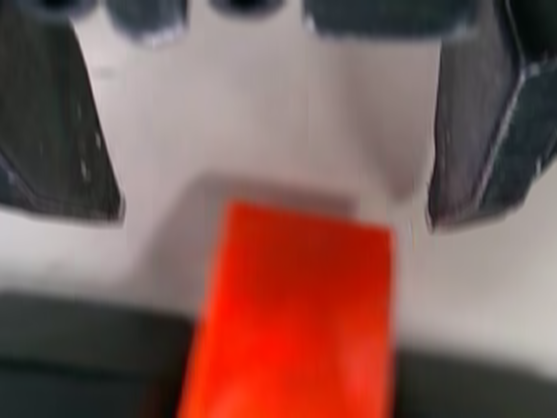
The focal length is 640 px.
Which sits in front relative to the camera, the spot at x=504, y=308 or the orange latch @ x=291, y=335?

the orange latch @ x=291, y=335

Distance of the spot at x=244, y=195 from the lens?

0.117 metres

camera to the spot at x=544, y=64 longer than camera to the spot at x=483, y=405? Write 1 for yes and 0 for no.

0

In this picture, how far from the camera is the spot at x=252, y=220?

0.102 metres

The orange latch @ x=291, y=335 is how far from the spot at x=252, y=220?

0.019 metres

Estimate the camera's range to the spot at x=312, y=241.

0.102 metres

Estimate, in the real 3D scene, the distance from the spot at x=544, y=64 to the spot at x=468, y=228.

0.061 metres

